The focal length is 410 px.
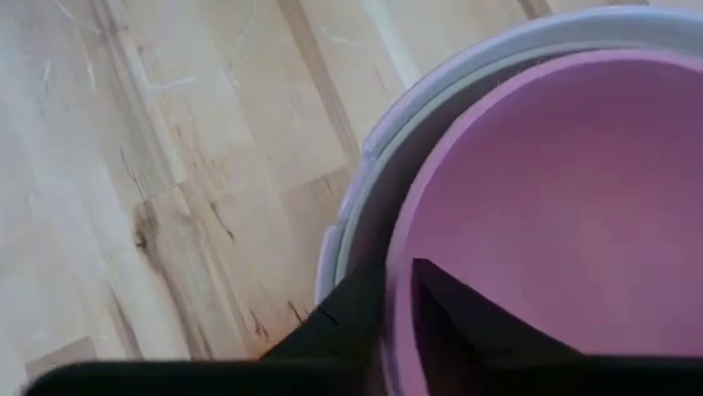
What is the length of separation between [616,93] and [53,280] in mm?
287

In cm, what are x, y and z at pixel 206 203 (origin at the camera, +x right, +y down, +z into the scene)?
(-8.0, 0.3, 22.9)

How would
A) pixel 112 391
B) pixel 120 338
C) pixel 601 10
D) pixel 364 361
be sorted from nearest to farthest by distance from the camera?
pixel 112 391, pixel 364 361, pixel 601 10, pixel 120 338

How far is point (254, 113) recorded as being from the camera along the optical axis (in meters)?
0.231

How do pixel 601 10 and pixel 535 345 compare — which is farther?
pixel 601 10

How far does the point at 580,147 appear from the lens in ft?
0.418

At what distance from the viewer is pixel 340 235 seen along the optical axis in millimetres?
127

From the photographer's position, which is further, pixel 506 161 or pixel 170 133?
pixel 170 133

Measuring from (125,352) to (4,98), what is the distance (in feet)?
0.569

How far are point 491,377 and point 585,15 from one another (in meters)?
0.115

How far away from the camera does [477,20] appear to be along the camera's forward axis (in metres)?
0.221

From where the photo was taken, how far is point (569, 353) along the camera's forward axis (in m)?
0.059

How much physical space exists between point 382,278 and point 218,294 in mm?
156

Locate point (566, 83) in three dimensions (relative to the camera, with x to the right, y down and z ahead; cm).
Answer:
(6.0, -3.2, 11.4)

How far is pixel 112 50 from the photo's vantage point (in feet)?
0.811

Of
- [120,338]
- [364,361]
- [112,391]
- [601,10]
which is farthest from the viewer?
[120,338]

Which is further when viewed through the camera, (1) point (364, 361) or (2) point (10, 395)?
(2) point (10, 395)

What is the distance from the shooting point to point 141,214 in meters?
0.233

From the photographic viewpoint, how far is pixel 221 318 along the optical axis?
221 mm

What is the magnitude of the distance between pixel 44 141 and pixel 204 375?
27.8 centimetres

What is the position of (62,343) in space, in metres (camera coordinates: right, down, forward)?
(-0.165, 0.084, 0.232)

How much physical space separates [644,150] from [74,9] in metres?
0.307

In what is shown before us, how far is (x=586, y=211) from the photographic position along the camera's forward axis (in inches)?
5.24
